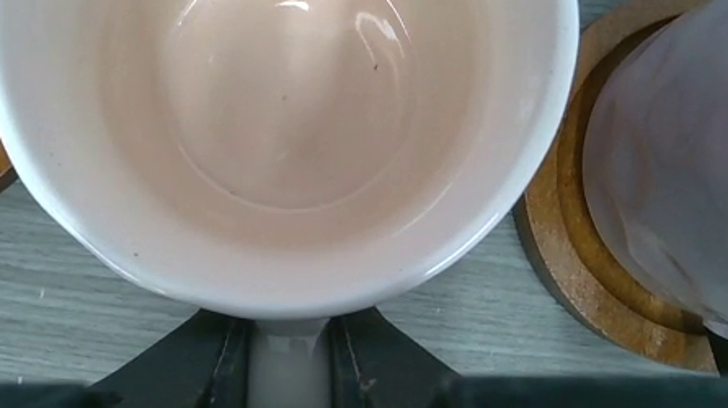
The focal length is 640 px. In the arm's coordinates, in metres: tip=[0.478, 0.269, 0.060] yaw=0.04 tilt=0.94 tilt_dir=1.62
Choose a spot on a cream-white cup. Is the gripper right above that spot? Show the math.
Cream-white cup: pixel (278, 142)
Where the gripper would land: (290, 279)
Error right in the image ≈ -0.002 m
Error up in the image ≈ 0.029 m
Image right, in the arm's axes = (cos(yaw), sin(yaw)) = (cos(0.04), sin(0.04)) = (0.999, 0.040)
Image up, in the arm's axes = (-sin(yaw), cos(yaw)) = (-0.040, 0.999)
Move = error right × image right + error up × image up = -0.002 × (0.999, 0.040) + 0.029 × (-0.040, 0.999) = (-0.003, 0.029) m
New position = tip + move = (0.478, 0.269) + (-0.003, 0.029) = (0.475, 0.298) m
Distance to move = √((-0.003)² + 0.029²) = 0.029 m
Lined up (within 0.02 m)? 0.029 ≥ 0.02, so no
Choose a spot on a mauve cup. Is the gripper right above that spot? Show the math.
Mauve cup: pixel (709, 129)
Where the gripper would land: (290, 279)
Error right in the image ≈ 0.077 m
Error up in the image ≈ 0.028 m
Image right, in the arm's axes = (cos(yaw), sin(yaw)) = (cos(0.04), sin(0.04)) = (0.999, 0.040)
Image up, in the arm's axes = (-sin(yaw), cos(yaw)) = (-0.040, 0.999)
Move = error right × image right + error up × image up = 0.077 × (0.999, 0.040) + 0.028 × (-0.040, 0.999) = (0.076, 0.031) m
New position = tip + move = (0.478, 0.269) + (0.076, 0.031) = (0.554, 0.300) m
Distance to move = √(0.076² + 0.031²) = 0.082 m
Lined up (within 0.02 m)? 0.082 ≥ 0.02, so no
